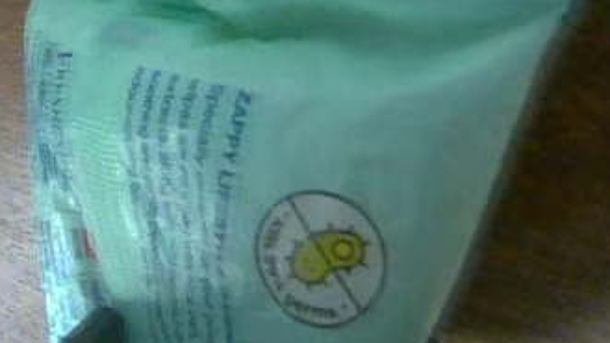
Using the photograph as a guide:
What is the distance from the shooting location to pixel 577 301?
9.1cm

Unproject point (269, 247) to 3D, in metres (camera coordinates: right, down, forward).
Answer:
(-0.004, 0.009, 0.074)

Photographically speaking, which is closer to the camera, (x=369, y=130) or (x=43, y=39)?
(x=369, y=130)

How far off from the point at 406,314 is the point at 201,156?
31mm

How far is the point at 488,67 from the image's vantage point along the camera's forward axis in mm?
73

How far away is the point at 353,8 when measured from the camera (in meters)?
0.083

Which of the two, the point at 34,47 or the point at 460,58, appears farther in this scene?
the point at 34,47

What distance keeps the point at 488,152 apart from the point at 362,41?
0.021 meters

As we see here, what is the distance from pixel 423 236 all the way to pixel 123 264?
4.3cm

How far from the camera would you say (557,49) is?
0.264 feet

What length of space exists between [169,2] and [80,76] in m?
0.019

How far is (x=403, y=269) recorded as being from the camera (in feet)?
0.234

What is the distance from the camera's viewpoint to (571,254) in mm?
89

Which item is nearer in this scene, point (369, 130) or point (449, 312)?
point (369, 130)

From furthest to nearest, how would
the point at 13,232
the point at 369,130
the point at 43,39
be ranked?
the point at 13,232 → the point at 43,39 → the point at 369,130

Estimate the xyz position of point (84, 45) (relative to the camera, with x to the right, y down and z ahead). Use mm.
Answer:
(-34, -19, 88)

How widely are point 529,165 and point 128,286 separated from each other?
0.059 meters

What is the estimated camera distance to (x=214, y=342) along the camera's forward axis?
0.264 ft

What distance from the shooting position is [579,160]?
0.276 ft

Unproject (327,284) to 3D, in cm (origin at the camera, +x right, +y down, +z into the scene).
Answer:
(0.2, 1.3, 7.3)

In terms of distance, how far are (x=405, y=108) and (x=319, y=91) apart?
0.39 inches

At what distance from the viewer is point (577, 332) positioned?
0.093m

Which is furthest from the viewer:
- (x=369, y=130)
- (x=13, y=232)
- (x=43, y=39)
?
(x=13, y=232)
